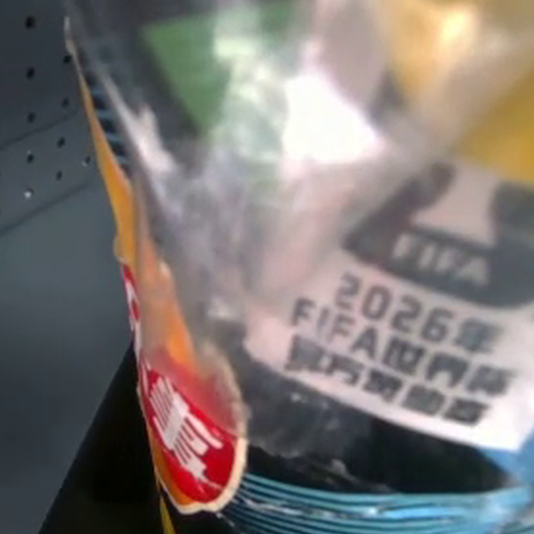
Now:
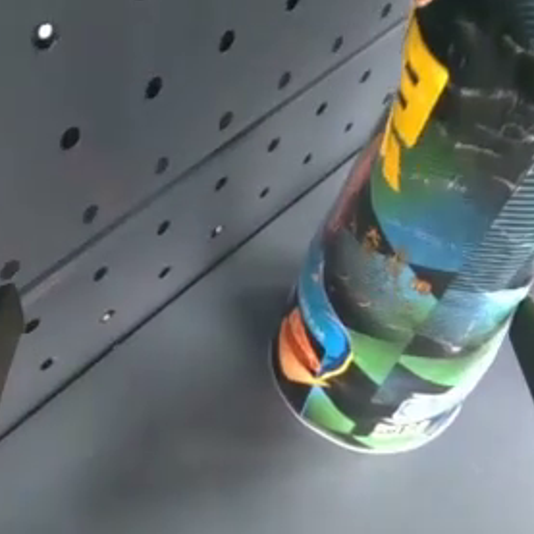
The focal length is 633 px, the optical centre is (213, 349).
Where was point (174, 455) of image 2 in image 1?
out of view
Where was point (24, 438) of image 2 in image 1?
out of view
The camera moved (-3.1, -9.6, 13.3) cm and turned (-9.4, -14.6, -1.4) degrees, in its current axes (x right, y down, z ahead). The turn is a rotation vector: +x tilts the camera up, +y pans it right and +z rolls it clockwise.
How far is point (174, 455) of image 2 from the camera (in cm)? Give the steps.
Match in image 1: out of view, so can't triangulate
Depth ≈ 19.7 cm
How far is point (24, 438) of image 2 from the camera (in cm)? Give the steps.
Match in image 1: out of view, so can't triangulate
Depth ≈ 19.3 cm
